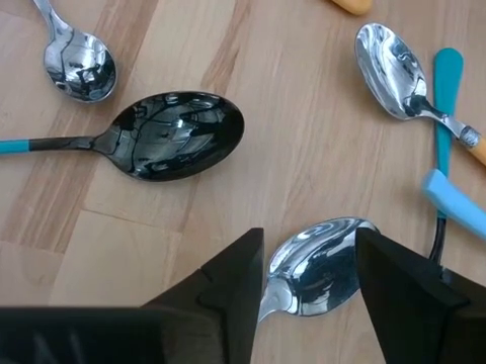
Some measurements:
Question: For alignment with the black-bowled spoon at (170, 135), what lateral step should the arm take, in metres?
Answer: 0.058 to the left

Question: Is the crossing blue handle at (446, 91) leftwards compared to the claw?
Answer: no

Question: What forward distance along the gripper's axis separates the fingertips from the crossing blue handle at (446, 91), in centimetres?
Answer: 11.7

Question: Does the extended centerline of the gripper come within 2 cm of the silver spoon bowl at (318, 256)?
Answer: no

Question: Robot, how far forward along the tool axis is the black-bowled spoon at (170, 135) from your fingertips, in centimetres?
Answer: 4.6

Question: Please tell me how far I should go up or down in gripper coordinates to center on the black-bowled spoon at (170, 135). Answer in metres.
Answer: 0.025 up

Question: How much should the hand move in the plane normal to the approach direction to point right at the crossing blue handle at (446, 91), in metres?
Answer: 0.095 to the right, then 0.038 up

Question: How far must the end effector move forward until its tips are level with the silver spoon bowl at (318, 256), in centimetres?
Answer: 3.7

